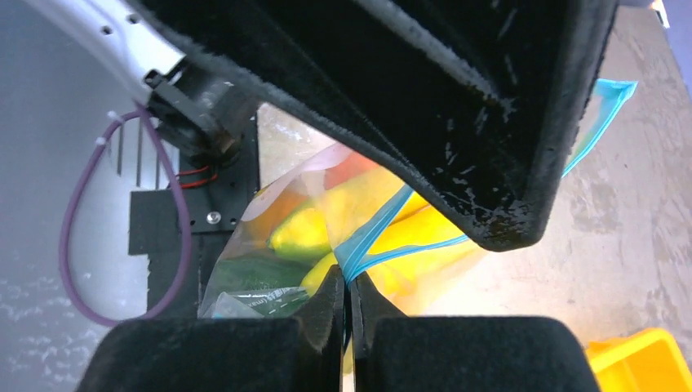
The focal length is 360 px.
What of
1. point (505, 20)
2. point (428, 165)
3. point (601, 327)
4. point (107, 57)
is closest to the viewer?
point (505, 20)

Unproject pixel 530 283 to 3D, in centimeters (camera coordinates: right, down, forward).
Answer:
(21.9, 10.3, 43.6)

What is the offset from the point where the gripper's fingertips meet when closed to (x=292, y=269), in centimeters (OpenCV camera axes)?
(-2.5, 0.5, 1.1)

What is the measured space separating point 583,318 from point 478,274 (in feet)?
0.492

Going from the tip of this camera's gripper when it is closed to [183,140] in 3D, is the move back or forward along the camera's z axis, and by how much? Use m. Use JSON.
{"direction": "forward", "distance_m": 0.137}

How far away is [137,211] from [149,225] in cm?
2.0

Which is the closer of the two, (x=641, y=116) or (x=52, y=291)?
(x=52, y=291)

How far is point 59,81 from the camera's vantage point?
1.243ft

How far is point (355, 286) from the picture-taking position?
0.338ft

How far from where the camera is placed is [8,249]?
1.080 feet

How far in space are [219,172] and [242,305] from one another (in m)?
0.268

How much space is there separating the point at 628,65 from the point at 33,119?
0.826 meters

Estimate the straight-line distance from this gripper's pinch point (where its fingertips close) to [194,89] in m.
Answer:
0.197

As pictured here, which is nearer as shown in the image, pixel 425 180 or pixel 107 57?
pixel 425 180

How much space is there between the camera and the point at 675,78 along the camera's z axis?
59.3cm

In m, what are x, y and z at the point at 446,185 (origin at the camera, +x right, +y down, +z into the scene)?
(0.017, -0.003, 0.064)

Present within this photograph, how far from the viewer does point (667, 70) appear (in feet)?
1.945

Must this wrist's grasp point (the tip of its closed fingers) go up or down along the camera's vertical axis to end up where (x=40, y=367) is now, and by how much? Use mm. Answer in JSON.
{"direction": "down", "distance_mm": 122}

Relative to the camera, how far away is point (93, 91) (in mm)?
383

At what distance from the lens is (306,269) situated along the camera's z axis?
0.517ft

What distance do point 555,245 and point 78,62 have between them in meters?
0.609

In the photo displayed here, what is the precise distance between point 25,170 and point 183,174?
5.85 inches

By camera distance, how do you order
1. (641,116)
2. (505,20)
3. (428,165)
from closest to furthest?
(505,20), (428,165), (641,116)

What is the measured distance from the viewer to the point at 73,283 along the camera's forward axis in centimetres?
33.1

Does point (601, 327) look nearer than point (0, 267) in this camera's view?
No

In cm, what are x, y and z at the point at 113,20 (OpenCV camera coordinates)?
(-16.1, -12.0, 23.5)

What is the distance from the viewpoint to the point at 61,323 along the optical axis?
322 millimetres
